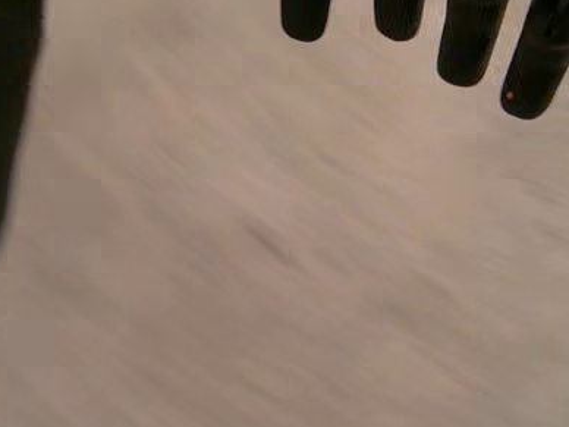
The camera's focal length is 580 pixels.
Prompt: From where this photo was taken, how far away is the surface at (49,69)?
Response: 0.675m

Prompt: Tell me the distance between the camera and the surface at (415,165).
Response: 0.672m

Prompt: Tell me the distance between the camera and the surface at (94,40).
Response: 0.695m

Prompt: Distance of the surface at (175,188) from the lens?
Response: 0.631m

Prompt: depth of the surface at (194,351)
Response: 0.564m

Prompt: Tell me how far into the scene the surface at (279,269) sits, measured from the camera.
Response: 0.606m

